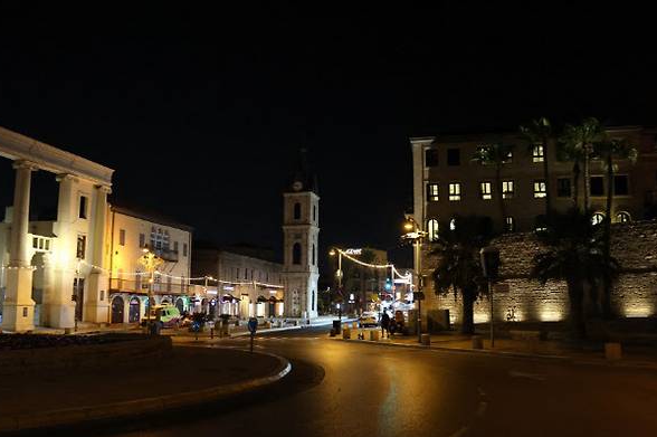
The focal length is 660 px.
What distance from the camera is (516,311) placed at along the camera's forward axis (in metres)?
53.9

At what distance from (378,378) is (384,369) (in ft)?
10.3

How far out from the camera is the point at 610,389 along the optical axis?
17.4 metres

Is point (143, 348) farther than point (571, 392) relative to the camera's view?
Yes

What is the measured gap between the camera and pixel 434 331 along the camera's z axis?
175 ft

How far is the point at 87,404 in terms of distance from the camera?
1240 centimetres

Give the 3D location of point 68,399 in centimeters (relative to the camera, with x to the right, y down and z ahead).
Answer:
(-515, 359, 1292)

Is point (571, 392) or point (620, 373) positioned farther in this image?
point (620, 373)

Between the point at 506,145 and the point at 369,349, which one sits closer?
the point at 369,349

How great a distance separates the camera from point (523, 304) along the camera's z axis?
5366 cm

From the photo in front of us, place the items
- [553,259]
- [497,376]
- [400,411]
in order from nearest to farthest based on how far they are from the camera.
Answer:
[400,411] < [497,376] < [553,259]

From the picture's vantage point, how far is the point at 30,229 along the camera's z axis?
5770 centimetres

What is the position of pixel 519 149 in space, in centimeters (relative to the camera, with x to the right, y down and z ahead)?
(1742, -633, 6070)

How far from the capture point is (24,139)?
5109cm

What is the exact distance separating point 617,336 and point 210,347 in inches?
973

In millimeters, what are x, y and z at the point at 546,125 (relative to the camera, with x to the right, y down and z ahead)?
(18737, -7951, 56998)

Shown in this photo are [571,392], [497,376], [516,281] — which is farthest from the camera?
[516,281]

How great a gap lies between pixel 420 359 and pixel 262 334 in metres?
27.4

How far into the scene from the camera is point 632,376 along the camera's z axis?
21.7 meters

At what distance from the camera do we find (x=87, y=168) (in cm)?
5901

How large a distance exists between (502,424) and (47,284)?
50660mm

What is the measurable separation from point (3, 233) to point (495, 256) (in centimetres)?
4285

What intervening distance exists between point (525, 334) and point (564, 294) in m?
11.0
